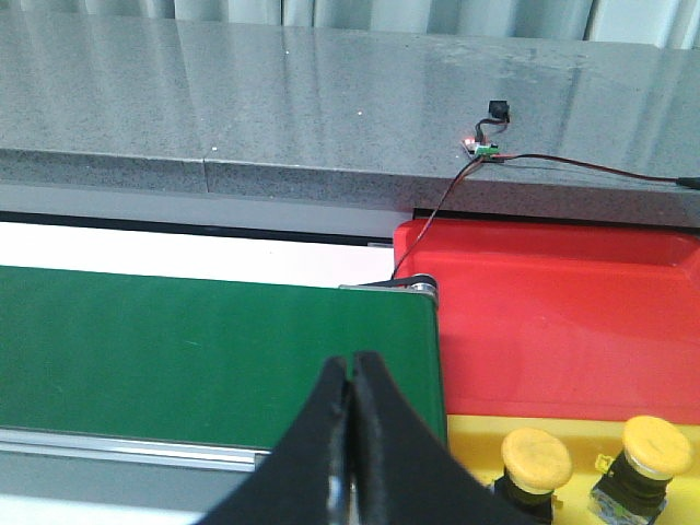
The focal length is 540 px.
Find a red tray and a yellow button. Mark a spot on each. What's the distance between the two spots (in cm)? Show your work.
Red tray: at (570, 322), depth ≈ 50.5 cm
Yellow button: at (536, 458), depth ≈ 29.9 cm
Offset across the image ≈ 11.5 cm
Depth offset = 50.5 − 29.9 = 20.6 cm
Straight-line distance = √(offset across the image² + depth offset²) = √(11.5² + 20.6²) = 23.6 cm
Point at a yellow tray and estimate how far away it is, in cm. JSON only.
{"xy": [477, 436], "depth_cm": 36.9}
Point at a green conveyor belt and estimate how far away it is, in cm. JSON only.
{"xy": [129, 356], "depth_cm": 36.2}
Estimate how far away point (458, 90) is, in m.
0.77
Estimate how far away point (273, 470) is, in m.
0.07
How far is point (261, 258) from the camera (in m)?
0.58
